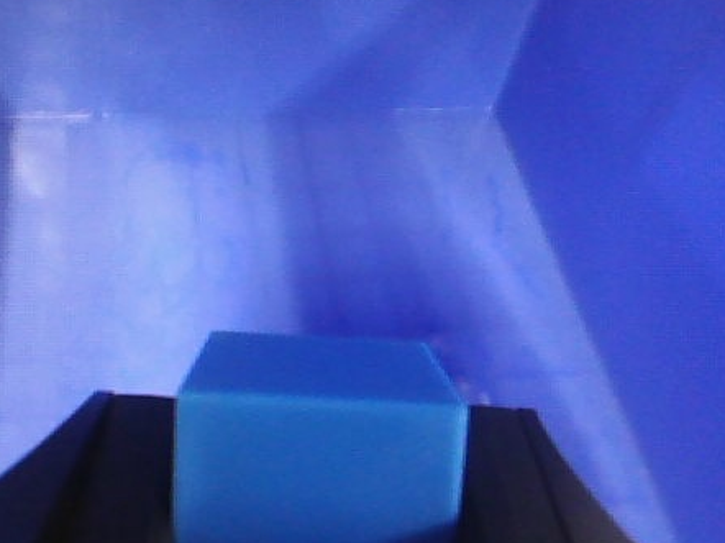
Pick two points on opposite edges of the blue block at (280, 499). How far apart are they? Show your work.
Real size ≈ 3.3 cm
Edge pixels: (173, 495), (459, 508)
Size in pixels = sqrt((459 - 173)^2 + (508 - 495)^2) = 286 px
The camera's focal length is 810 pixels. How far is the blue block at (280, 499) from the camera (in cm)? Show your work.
Distance from the camera = focal length * real size / size in pixels = 810 * 3.3 / 286 = 9.3 cm
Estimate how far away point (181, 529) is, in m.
0.095
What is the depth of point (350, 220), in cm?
41.2
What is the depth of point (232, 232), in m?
0.401
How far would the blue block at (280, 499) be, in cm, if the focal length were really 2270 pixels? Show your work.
Distance from the camera = focal length * real size / size in pixels = 2270 * 3.3 / 286 = 26.2 cm
